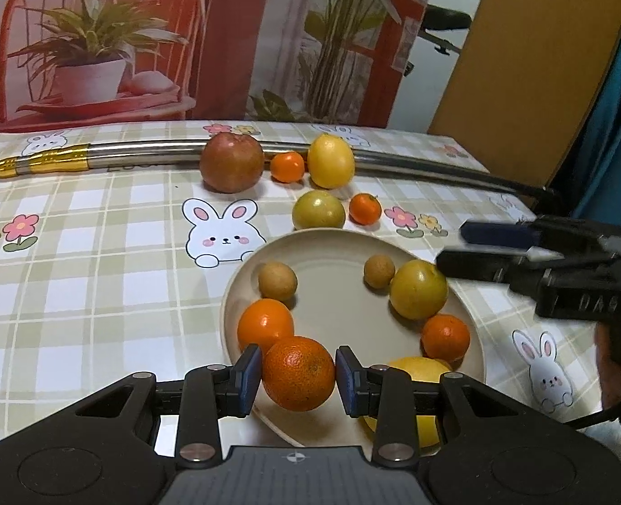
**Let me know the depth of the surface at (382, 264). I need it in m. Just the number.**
0.260

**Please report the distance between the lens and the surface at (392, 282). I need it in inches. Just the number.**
9.7

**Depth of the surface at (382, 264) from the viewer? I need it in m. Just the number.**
0.260

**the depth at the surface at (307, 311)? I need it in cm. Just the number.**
23.4

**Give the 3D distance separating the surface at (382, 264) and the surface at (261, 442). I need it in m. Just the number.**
0.159

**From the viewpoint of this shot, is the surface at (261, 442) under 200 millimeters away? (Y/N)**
Y

